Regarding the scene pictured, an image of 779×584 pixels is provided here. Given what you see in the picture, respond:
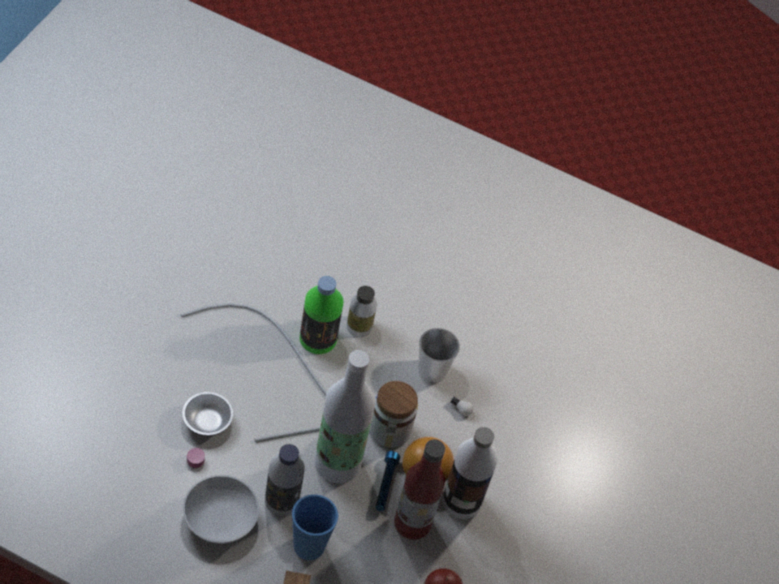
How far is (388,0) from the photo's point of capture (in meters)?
4.492

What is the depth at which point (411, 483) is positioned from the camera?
2.326m

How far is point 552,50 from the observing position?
14.621 feet

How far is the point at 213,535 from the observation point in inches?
94.04

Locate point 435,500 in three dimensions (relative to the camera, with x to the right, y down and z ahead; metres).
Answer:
(0.069, 0.315, 2.346)

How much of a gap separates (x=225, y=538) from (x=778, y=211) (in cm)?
231.5

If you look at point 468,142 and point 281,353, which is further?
point 468,142

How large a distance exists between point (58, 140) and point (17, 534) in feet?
2.613

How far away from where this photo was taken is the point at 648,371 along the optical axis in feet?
8.822

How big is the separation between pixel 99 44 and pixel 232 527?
1066 mm

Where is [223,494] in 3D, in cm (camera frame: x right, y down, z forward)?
(-26.0, 31.7, 243.1)

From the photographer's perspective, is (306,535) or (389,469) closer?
(306,535)

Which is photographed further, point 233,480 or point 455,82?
point 455,82

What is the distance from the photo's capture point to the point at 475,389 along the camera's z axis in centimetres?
261.9

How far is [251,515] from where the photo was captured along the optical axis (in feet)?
7.896

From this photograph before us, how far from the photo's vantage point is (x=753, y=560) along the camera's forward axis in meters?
2.493

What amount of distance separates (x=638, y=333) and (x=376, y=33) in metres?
1.913
